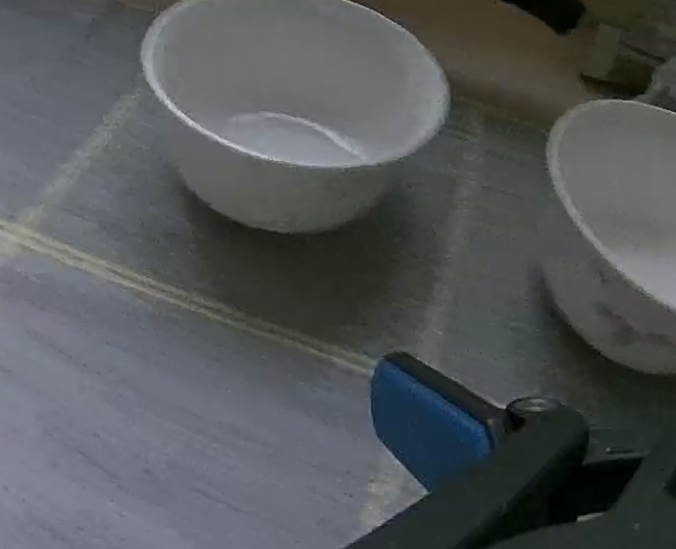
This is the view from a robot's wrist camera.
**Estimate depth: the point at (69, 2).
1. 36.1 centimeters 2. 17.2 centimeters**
1.

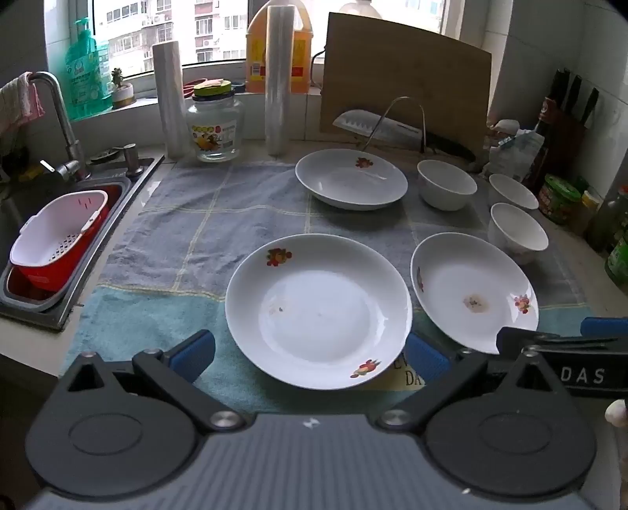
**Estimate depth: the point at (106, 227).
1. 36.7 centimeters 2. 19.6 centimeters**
1.

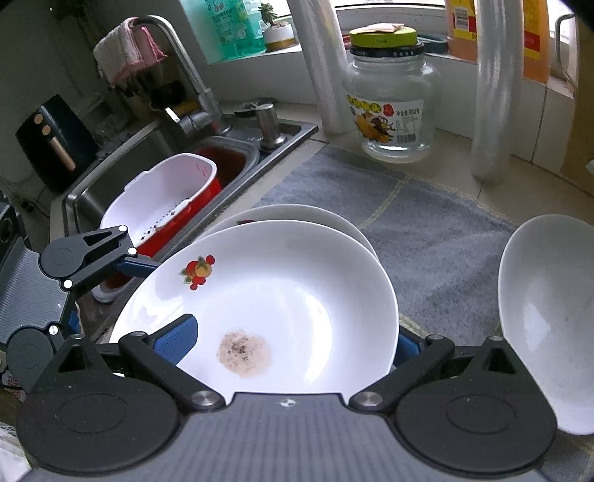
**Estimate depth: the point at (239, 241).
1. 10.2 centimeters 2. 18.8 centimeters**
2.

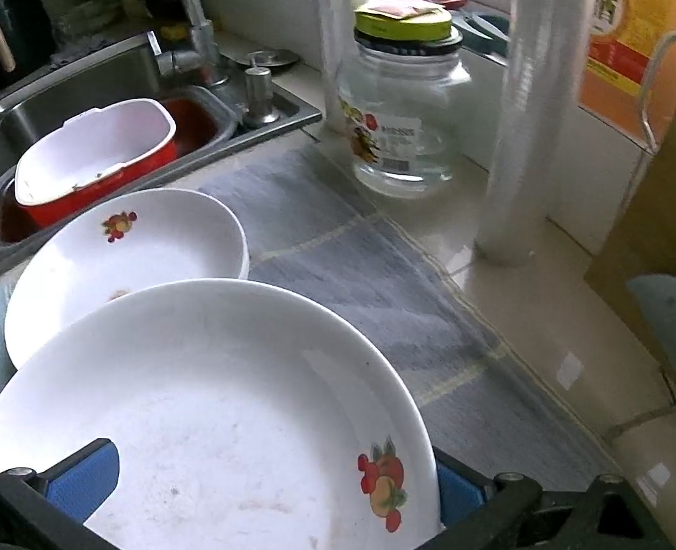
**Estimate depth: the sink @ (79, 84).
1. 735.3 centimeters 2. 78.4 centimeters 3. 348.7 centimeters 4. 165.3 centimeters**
2.

